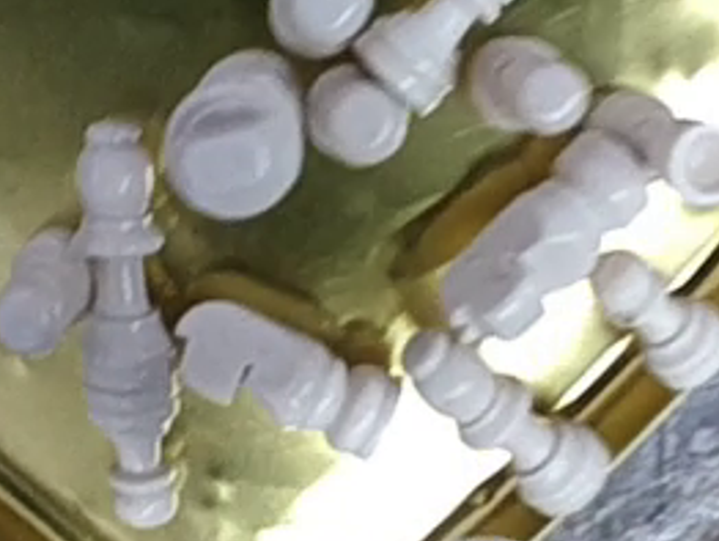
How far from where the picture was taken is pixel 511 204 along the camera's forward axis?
0.482 ft

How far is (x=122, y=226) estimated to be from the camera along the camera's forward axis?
0.145 meters

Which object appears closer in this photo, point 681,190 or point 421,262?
point 681,190

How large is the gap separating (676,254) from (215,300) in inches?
3.19

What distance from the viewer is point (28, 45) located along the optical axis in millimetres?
148

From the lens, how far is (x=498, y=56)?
0.476ft

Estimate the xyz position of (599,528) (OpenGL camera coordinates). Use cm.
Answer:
(4.6, -5.2, -17.8)

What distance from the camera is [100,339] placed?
15.2 centimetres

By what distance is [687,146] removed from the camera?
13.0 cm

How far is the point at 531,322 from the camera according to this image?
0.144 metres

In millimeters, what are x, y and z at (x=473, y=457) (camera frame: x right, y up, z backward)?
(20, -34, -168)

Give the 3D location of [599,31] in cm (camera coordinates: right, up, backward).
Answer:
(4.1, 4.1, -15.4)

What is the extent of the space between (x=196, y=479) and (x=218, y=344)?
0.094ft

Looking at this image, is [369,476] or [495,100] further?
[369,476]

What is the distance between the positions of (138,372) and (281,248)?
31 mm

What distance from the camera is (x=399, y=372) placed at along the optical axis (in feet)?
0.536

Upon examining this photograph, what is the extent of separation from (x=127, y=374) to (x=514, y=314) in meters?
0.063

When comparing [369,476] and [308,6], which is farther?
[369,476]

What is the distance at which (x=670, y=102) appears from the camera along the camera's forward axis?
0.157 meters
